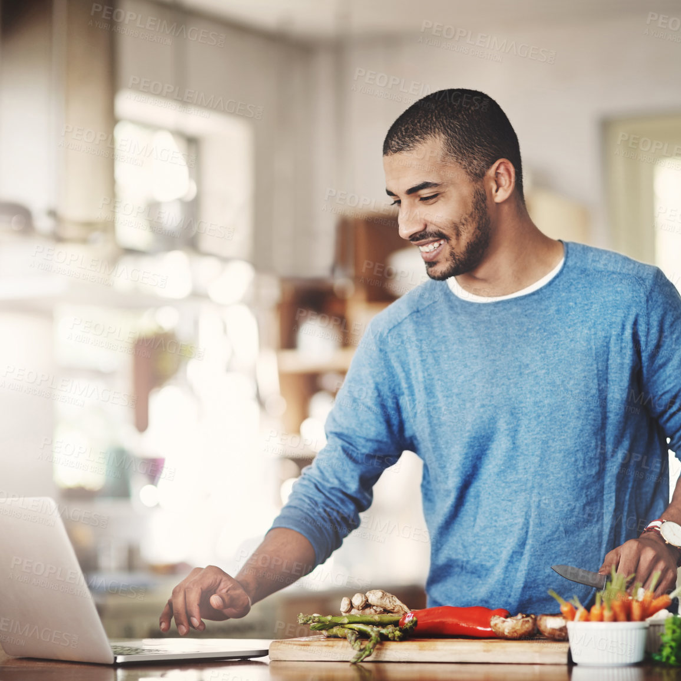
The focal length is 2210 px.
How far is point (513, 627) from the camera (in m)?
2.38
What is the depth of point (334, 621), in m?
2.42
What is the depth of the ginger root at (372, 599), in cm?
244.3
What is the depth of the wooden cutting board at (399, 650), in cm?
237.9
